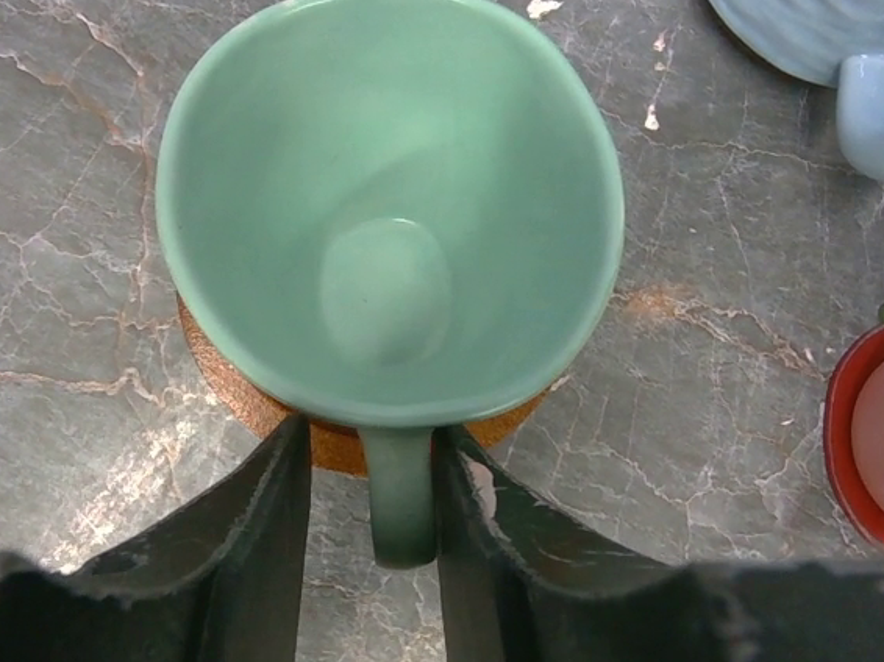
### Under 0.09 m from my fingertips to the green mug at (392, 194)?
Yep

